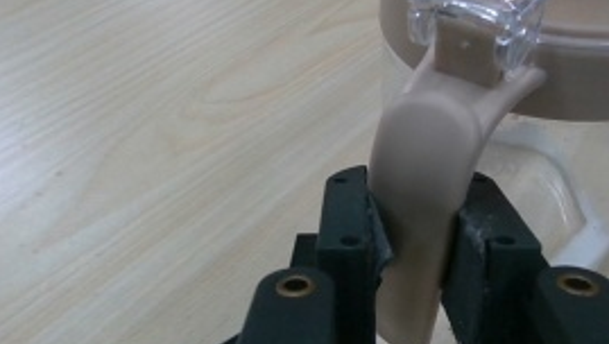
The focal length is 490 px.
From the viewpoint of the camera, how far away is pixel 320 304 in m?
0.067

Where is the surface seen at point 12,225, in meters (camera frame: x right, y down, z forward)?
(-0.104, 0.019, 0.191)

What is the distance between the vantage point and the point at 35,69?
0.840 feet

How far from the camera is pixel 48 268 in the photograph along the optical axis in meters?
0.176

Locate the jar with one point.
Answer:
(578, 3)

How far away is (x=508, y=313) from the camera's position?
73 mm

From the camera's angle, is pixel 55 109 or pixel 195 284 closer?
pixel 195 284

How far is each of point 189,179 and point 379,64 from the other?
0.343 feet

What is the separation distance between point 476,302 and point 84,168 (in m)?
0.175

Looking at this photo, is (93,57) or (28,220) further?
(93,57)

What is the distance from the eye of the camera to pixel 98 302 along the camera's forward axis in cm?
16.5

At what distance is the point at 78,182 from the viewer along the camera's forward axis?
0.662 ft

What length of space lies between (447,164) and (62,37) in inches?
10.07

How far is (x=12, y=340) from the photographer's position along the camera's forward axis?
0.160m

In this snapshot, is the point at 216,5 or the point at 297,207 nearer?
the point at 297,207

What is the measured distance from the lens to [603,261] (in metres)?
0.152

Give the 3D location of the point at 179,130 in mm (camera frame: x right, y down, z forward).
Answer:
(-52, -18, 216)
